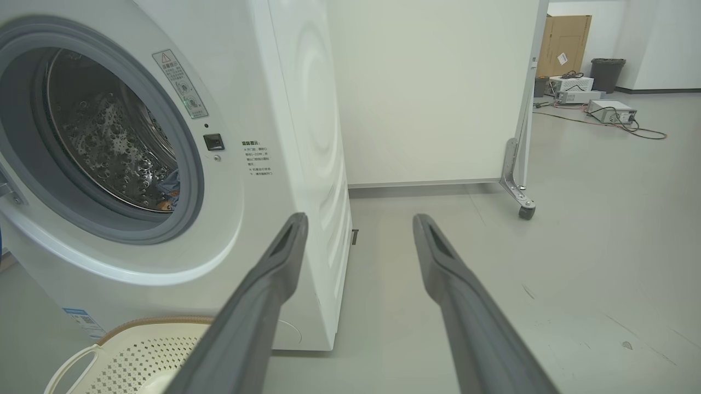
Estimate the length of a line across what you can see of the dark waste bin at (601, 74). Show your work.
Real size: about 21.7 cm
Opposite edges: (590, 74), (618, 76)
Size in the image = sqrt((618 - 590)^2 + (76 - 74)^2) = 28 px
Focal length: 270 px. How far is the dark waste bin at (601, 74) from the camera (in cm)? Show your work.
Depth = focal length * real size / size in the image = 270 * 21.7 / 28 = 209.2 cm
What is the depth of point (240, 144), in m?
0.318
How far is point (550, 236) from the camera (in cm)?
79.5
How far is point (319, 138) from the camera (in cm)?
48.7
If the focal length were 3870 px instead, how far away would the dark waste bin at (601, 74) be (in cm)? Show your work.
Depth = focal length * real size / size in the image = 3870 * 21.7 / 28 = 2999.2 cm
